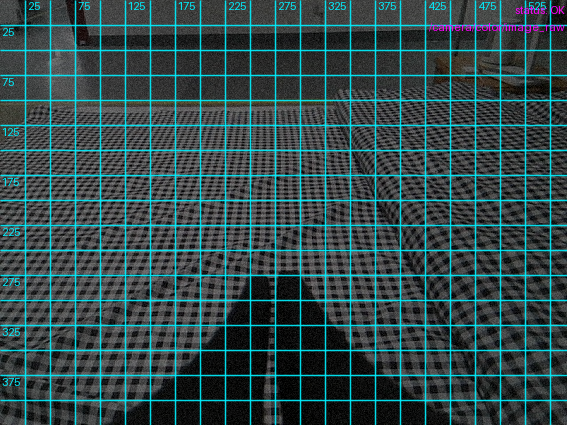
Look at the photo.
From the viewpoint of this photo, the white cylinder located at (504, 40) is 186 cm away.
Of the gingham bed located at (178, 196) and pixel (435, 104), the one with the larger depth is pixel (435, 104).
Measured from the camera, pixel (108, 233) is 84 cm away.
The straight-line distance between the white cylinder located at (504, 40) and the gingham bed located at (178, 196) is 163 cm.
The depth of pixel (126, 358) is 59 cm.
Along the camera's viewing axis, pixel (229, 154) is 110 cm out.
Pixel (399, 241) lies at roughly 78 cm from the camera.
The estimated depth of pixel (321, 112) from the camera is 146 cm.
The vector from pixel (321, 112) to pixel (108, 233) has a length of 86 cm.
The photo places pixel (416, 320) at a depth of 63 cm.
